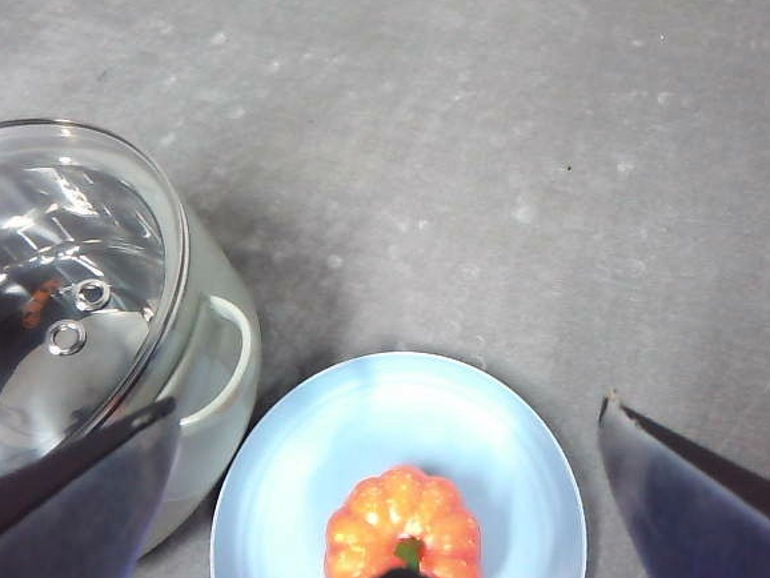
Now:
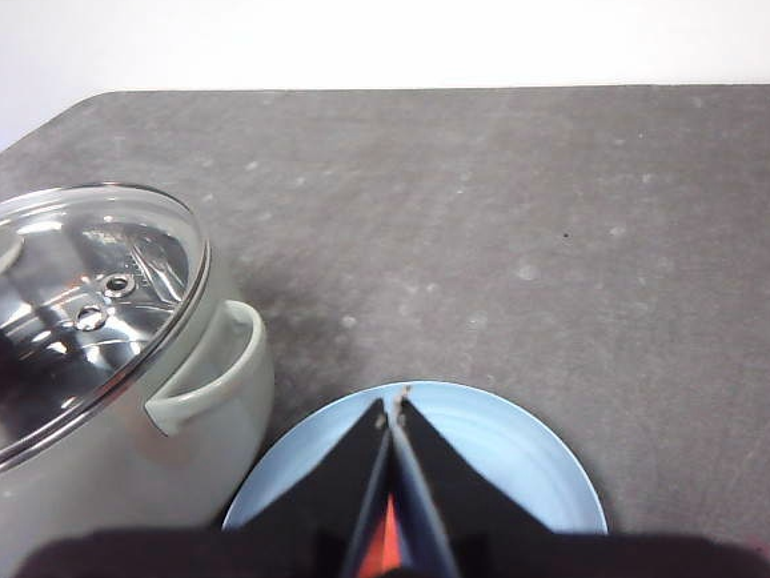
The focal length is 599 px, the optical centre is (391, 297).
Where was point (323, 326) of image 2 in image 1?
[307, 266]
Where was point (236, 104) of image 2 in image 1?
out of view
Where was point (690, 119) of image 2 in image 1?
[719, 18]
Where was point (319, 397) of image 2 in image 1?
[306, 352]
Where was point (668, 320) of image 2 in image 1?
[664, 284]
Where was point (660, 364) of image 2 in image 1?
[650, 335]
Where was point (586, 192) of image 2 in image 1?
[596, 111]
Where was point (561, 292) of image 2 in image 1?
[559, 241]
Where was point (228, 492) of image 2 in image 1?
[221, 467]
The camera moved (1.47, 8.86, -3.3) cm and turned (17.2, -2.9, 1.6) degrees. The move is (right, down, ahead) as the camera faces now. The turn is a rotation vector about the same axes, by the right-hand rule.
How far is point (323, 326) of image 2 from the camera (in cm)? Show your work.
Match in image 1: (307, 266)
Lens distortion: small
With the camera's turn undone = (307, 266) rotated by (-17.2, 2.9, -1.6) degrees = (338, 451)
Shift in y = 451 - 326 = 125 px
Pixels from centre = 451 - 297 = 154 px
Depth = (focal length * move down - pixels from centre * move ahead) / shift = (599 * 8.86 - 154 * (-3.3)) / 125 = (5307.14 - (-508.2)) / 125 = 5815.34 / 125 = 46.5 cm
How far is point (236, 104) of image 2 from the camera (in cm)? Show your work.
Match in image 1: out of view, so can't triangulate
Estimated depth ~ 83.9 cm
